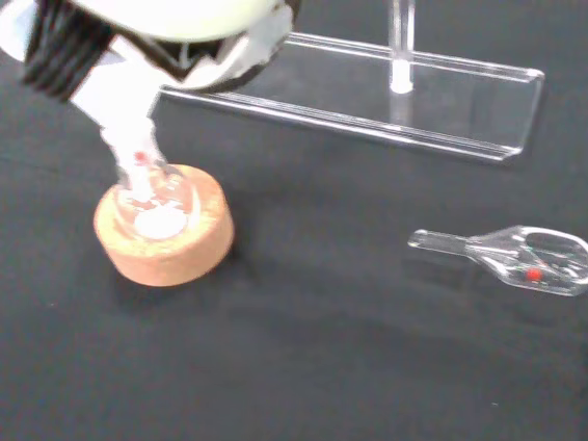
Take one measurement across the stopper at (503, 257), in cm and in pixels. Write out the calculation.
True size ≈ 3.1 cm
Opposite edges: (500, 280), (509, 228)
Apparent size = √((509 − 500)² + (280 − 228)²) = 53 px
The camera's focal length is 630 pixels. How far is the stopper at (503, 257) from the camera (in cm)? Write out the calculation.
Depth = focal length × true size / apparent size = 630 × 3.1 / 53 = 36.8 cm
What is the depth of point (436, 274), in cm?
38.3
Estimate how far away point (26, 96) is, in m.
0.52
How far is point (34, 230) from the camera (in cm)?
42.7
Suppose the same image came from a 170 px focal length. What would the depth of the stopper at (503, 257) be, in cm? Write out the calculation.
Depth = focal length × true size / apparent size = 170 × 3.1 / 53 = 9.9 cm
